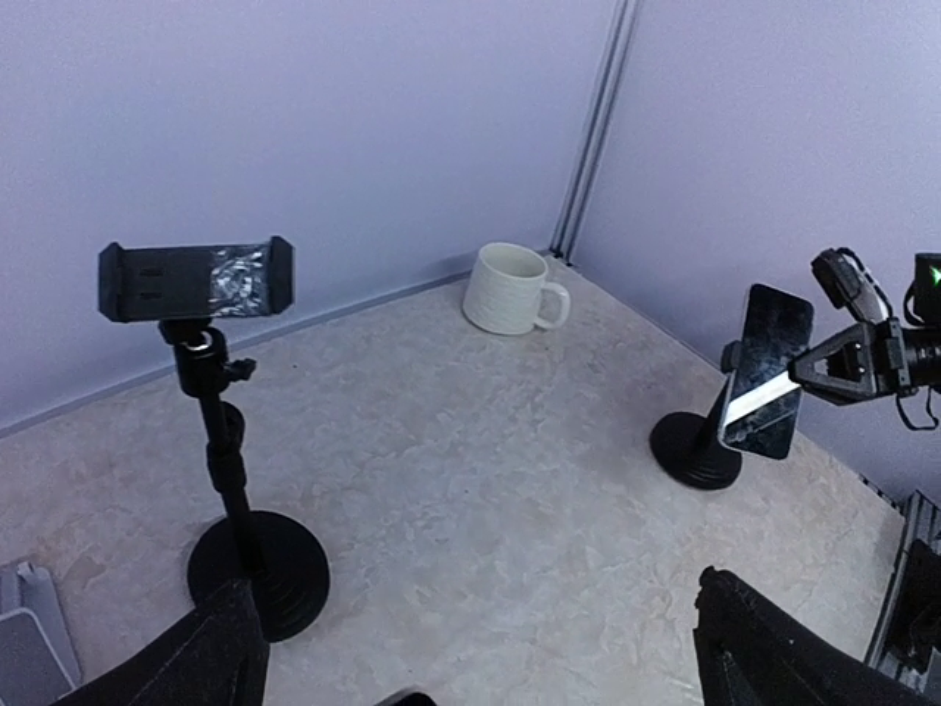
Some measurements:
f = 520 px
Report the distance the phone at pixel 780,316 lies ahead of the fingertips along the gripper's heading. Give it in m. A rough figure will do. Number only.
0.31

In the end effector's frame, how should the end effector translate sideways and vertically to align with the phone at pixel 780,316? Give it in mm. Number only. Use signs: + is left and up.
(-272, -61)

